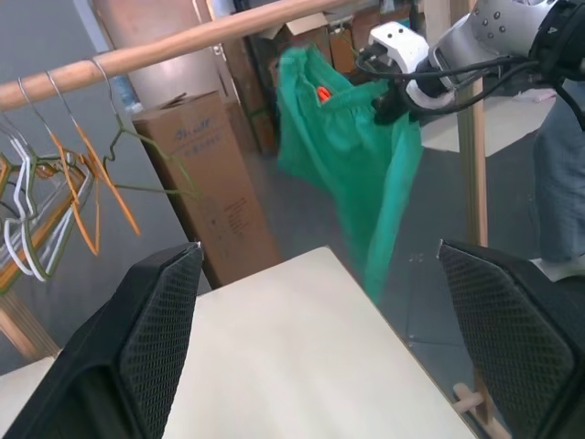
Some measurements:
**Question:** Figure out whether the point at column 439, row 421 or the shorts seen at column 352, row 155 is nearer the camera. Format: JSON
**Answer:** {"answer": "point at column 439, row 421"}

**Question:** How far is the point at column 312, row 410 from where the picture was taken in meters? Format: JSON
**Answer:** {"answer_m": 0.310}

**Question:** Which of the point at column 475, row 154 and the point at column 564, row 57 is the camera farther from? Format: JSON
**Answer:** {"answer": "point at column 475, row 154"}

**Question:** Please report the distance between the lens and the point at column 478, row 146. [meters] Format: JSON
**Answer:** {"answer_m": 0.602}

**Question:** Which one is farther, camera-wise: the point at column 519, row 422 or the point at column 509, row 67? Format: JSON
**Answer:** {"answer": "point at column 509, row 67"}

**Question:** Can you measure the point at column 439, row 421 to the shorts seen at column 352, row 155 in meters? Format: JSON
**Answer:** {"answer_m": 0.322}

